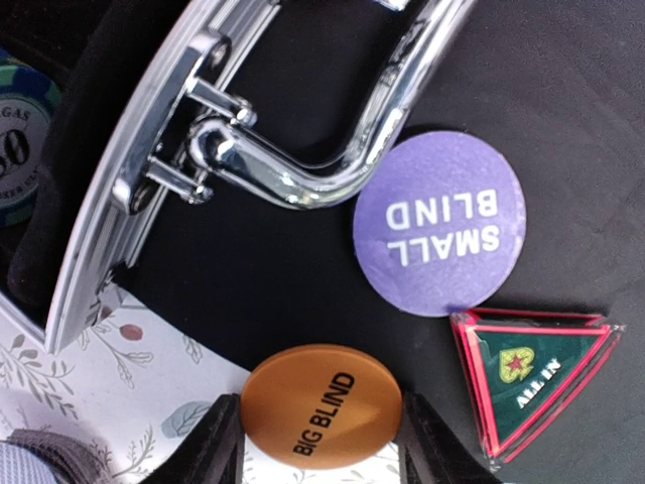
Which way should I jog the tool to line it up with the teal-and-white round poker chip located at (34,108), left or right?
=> Left
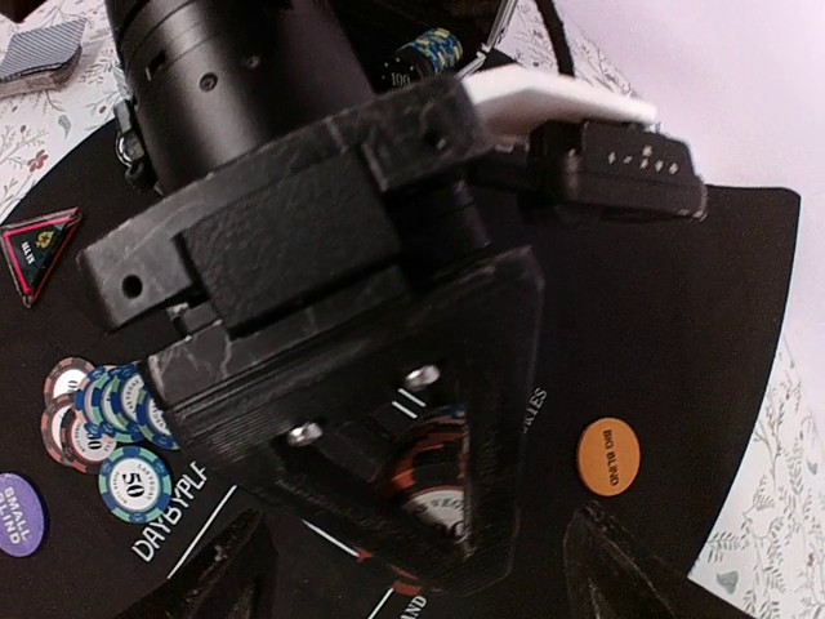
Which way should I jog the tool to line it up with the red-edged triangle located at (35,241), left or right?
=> Left
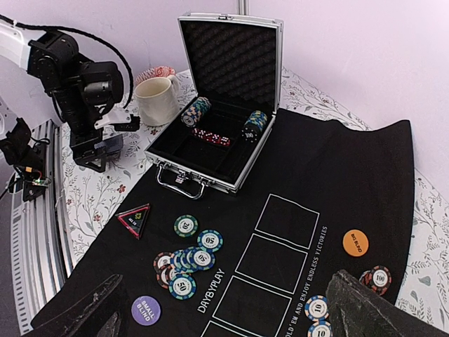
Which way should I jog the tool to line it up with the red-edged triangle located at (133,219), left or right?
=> Left
